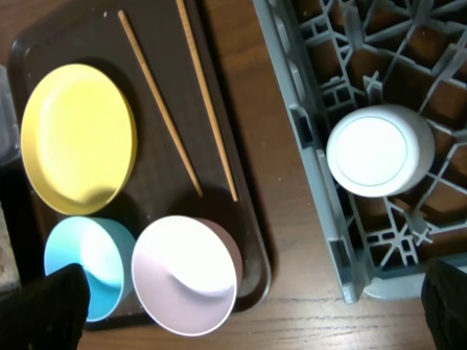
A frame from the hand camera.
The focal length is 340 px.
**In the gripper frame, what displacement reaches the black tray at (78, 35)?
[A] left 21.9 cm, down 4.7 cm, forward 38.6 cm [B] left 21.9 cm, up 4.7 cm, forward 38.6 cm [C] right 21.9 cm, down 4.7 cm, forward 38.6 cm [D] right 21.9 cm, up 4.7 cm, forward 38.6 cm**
[B]

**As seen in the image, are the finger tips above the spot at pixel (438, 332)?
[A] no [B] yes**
[B]

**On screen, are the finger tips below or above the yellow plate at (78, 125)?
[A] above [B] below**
[B]

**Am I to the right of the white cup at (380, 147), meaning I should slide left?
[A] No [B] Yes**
[A]

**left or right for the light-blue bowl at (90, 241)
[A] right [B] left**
[B]

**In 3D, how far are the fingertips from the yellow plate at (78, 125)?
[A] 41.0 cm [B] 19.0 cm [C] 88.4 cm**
[A]

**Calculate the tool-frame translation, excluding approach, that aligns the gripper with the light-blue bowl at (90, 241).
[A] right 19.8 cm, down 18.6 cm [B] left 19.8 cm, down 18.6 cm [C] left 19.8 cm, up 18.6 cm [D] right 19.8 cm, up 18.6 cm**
[B]

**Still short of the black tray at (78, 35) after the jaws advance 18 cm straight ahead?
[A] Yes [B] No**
[A]

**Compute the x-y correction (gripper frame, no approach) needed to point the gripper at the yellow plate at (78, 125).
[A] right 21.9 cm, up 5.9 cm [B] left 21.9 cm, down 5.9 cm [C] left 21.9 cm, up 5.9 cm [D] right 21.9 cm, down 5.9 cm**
[B]

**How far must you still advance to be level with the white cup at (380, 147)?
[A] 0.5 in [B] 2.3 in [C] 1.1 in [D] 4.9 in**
[D]

